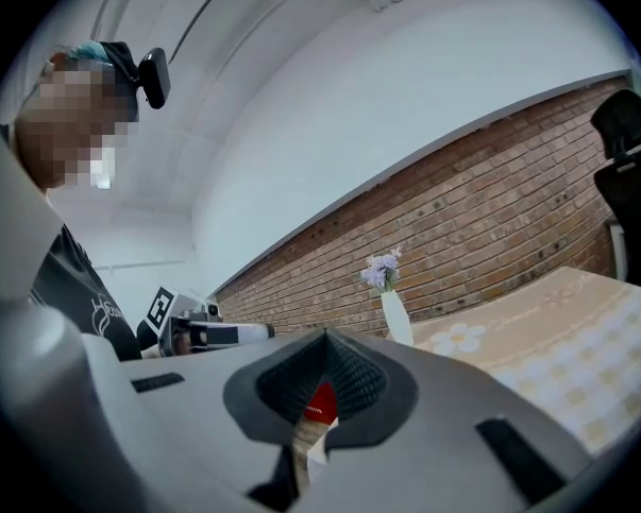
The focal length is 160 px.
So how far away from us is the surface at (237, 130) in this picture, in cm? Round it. That's 145 centimetres.
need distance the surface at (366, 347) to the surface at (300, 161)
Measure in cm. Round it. I'd say 108 centimetres.
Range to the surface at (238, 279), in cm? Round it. Maybe 181 centimetres.
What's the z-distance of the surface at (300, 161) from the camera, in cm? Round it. Looks like 93 centimetres.
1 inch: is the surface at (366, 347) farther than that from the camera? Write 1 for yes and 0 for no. 1
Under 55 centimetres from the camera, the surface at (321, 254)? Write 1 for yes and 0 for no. 0
